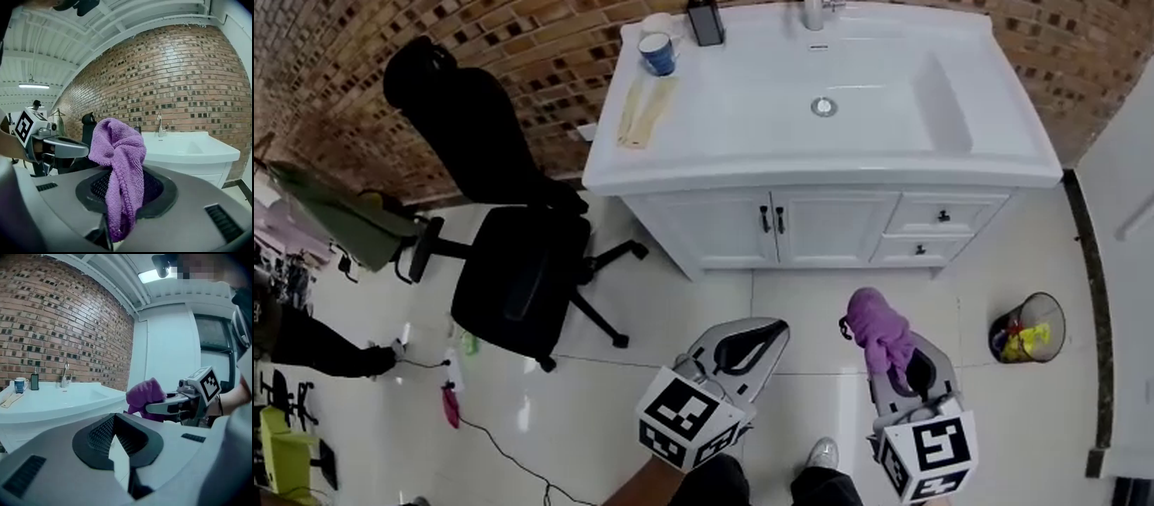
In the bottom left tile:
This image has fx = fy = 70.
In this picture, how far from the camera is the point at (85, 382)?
83.0cm
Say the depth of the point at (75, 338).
63.4cm
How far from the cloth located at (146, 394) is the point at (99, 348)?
99.0cm
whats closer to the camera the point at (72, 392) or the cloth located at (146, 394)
the cloth located at (146, 394)
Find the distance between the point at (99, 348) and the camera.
93.2cm
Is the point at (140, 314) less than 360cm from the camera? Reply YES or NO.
YES
